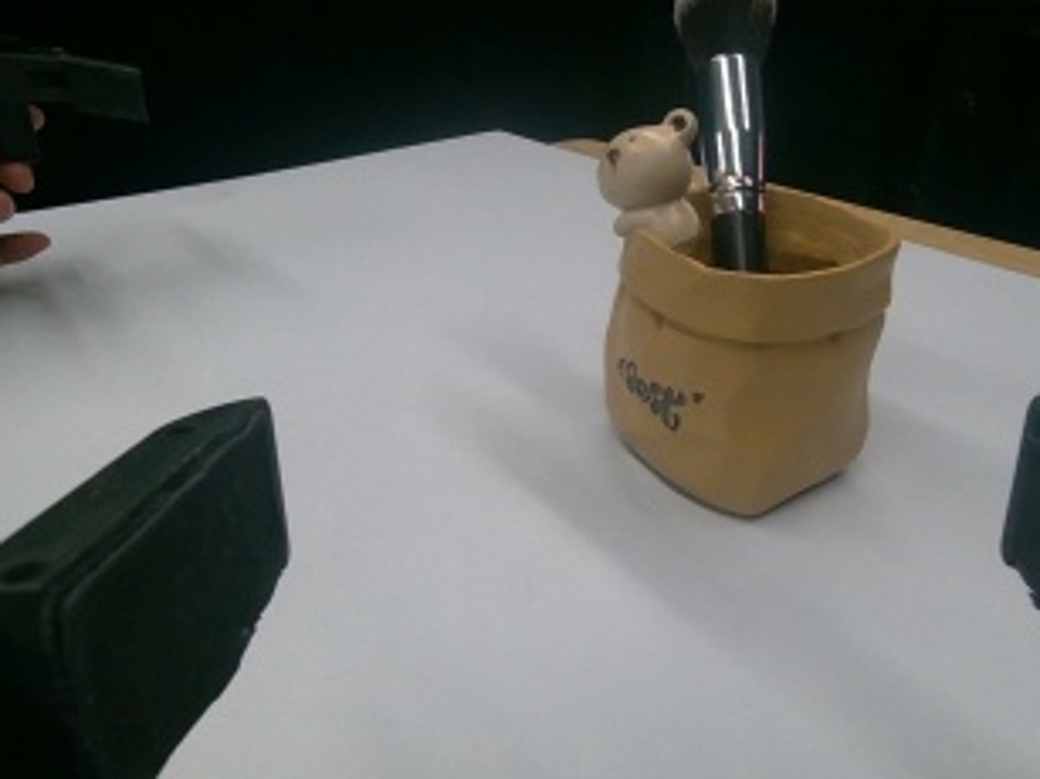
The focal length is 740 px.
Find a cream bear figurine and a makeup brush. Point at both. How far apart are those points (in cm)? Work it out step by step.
Cream bear figurine: at (648, 167), depth ≈ 20.1 cm
Makeup brush: at (723, 42), depth ≈ 22.8 cm
Offset in the image plane ≈ 5.3 cm
Depth offset = 22.8 - 20.1 = 2.7 cm
Total distance = sqrt(offset in the image plane^2 + depth offset^2) = sqrt(5.3^2 + 2.7^2) = 5.9 cm
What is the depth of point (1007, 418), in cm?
26.1
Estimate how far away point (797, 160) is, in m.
1.619
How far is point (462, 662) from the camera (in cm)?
17.7
